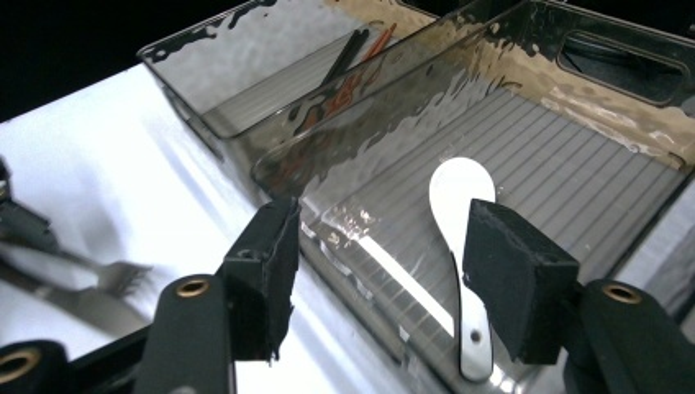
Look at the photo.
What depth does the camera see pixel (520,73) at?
about 0.311 m
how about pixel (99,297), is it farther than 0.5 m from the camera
nope
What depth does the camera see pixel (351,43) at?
about 0.392 m
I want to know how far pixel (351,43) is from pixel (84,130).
about 0.289 m
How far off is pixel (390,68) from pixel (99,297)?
about 0.254 m
